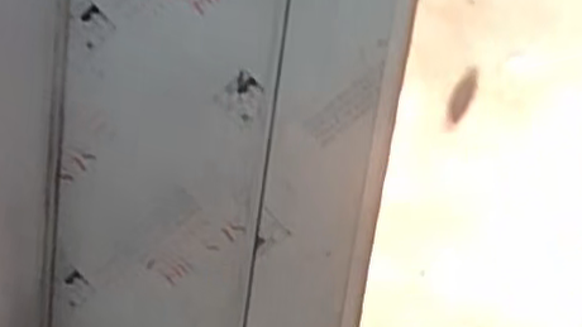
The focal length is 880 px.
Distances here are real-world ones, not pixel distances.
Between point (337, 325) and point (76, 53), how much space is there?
2.630 feet

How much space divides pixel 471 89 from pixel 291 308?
60.2cm

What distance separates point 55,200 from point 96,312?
304 millimetres

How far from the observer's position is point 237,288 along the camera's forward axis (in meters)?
1.847

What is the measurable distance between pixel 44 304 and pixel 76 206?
20.9 cm

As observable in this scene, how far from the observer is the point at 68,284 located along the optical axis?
183.5cm

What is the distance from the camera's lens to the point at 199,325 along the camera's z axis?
1.868 m

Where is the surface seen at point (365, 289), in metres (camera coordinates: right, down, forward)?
(0.159, 0.274, 1.929)

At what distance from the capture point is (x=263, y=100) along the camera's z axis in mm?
1649

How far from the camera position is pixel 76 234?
1.792 metres

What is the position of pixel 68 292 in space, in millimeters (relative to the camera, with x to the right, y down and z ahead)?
(-470, 273, 1840)

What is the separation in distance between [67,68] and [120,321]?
0.574m

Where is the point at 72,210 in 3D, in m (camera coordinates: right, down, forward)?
(-0.444, 0.095, 1.771)

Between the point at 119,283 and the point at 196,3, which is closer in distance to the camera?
the point at 196,3

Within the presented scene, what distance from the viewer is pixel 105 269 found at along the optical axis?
5.958ft

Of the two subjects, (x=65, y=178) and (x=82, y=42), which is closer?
(x=82, y=42)

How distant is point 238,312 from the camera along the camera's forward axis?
6.083 feet

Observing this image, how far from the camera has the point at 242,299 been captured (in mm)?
1848

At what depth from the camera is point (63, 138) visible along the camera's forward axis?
169.1cm

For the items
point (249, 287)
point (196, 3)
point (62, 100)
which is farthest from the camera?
point (249, 287)

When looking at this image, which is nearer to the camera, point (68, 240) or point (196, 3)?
point (196, 3)

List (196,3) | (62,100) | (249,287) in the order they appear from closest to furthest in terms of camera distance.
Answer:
1. (196,3)
2. (62,100)
3. (249,287)

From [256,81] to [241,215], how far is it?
294mm
